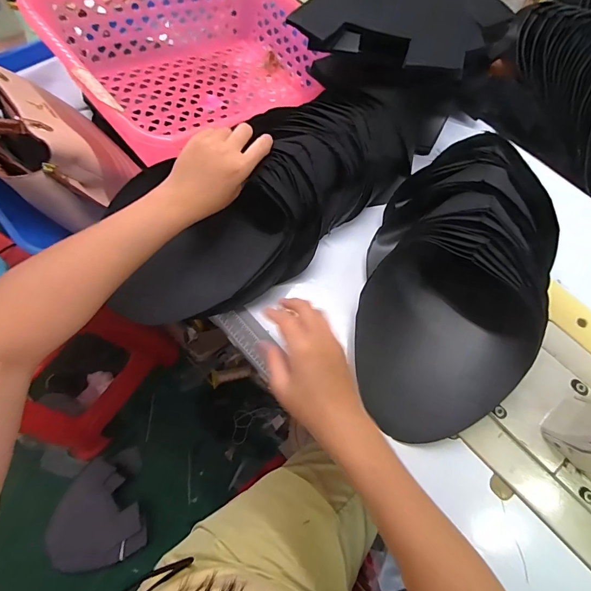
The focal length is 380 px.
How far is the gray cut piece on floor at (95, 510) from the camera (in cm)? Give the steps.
Endpoints: (98, 456), (98, 569)
Physical span ≈ 29.3 cm
Span in the image = 569 − 456 = 113 px
Distance from the camera = focal length × physical span ÷ span in the image = 380 × 29.3 ÷ 113 = 98.5 cm
